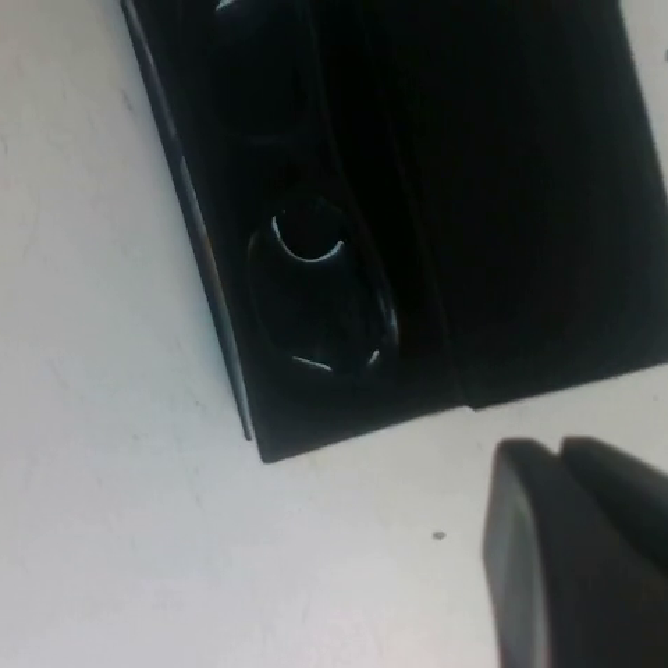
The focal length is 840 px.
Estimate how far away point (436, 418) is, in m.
0.281
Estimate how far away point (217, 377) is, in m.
0.277
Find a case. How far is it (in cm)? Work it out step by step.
Location: (518, 208)
Edges: (188, 233), (647, 118)
Apparent span = √((647 − 188)² + (233 − 118)²) = 473 px
True span ≈ 13.5 cm
Depth = focal length × true span ÷ apparent span = 840 × 13.5 ÷ 473 = 24.0 cm
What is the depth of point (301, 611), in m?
0.287
